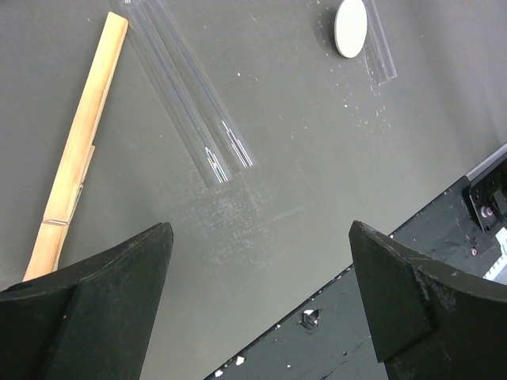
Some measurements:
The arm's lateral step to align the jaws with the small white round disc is 3.3 inches to the right.
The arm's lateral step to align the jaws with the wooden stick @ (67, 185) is 4.3 inches to the left.
